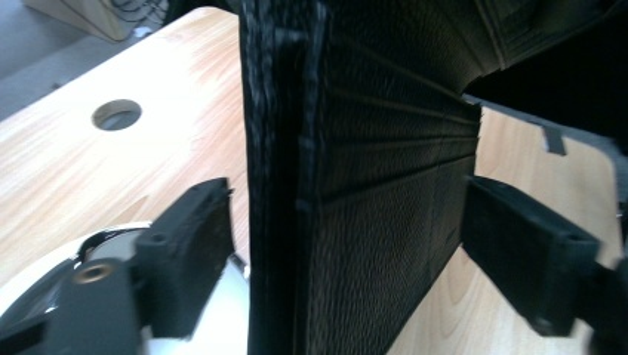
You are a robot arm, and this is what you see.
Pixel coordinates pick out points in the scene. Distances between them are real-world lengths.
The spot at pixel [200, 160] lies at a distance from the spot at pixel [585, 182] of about 40.8 cm.
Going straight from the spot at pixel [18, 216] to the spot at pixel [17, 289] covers 18.9 cm.
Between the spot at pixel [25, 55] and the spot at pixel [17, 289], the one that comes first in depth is the spot at pixel [17, 289].
